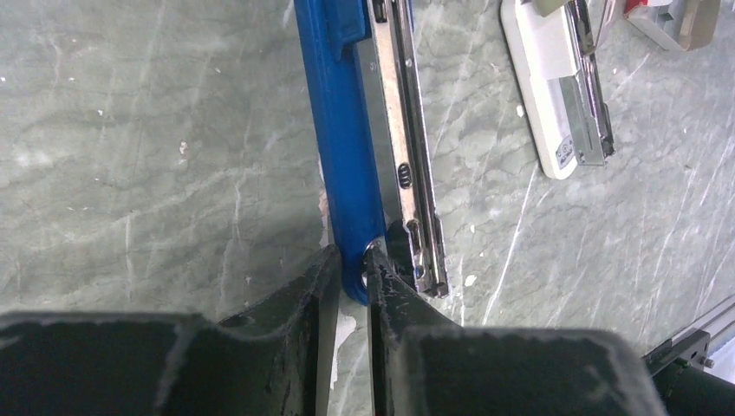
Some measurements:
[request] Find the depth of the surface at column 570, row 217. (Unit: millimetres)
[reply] About 244 mm
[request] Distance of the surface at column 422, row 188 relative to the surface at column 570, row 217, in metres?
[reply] About 0.159 m
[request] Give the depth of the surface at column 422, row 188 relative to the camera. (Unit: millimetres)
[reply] About 133 mm
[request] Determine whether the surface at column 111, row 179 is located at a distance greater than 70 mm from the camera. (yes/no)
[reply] Yes
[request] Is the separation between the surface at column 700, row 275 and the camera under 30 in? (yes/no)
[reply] Yes
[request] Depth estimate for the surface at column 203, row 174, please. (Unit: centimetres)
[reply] About 12.2 cm
